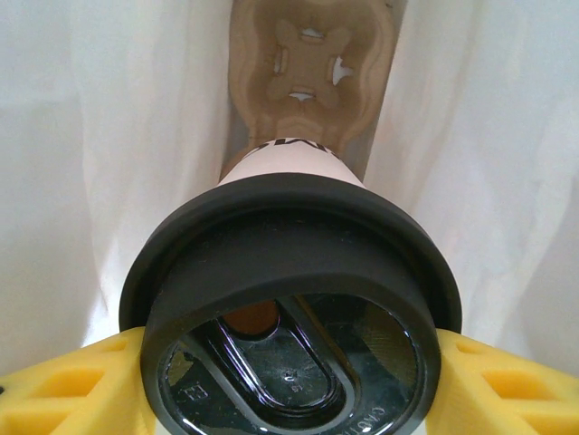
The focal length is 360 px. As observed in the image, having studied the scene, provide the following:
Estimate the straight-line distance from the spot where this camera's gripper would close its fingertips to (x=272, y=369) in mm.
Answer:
12

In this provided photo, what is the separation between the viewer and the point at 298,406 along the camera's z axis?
3.39 inches

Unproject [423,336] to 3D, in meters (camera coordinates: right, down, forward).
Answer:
(0.028, 0.024, 0.072)

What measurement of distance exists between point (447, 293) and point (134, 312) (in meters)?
0.079

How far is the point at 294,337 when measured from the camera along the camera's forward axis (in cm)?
7.9

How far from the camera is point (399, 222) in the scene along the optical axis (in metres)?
0.078

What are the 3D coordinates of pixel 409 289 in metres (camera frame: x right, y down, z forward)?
(0.026, 0.015, 0.073)

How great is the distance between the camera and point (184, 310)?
0.068 m

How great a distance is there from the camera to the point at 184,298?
0.070m

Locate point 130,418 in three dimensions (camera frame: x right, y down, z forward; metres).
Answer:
(-0.033, 0.043, 0.076)

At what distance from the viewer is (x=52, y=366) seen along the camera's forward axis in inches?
2.84

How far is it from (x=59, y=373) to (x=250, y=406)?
4.1 centimetres

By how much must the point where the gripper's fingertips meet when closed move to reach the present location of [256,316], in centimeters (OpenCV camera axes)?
(-0.7, -1.4, -1.8)

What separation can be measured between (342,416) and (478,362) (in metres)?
0.033

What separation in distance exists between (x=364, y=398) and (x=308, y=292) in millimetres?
37

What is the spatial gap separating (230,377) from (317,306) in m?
0.027

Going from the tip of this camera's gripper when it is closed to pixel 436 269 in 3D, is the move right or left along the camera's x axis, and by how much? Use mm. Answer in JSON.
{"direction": "right", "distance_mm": 35}

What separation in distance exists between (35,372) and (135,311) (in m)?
0.024

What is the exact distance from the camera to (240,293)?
0.065 meters

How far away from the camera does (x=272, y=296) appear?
6.5 centimetres

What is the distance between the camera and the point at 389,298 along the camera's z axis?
6.8cm
